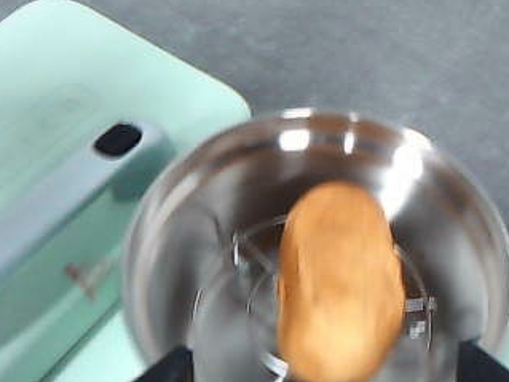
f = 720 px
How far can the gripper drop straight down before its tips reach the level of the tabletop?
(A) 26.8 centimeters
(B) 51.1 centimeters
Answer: A
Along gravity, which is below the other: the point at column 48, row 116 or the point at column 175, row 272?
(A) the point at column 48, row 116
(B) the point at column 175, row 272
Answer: A
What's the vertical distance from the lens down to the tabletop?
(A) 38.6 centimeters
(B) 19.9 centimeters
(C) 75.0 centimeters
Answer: A
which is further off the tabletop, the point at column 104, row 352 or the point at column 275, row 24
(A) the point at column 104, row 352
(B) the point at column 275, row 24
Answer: A
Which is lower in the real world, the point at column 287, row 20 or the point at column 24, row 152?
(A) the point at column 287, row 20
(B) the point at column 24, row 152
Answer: A
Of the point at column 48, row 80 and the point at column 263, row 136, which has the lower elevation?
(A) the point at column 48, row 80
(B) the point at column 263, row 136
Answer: A
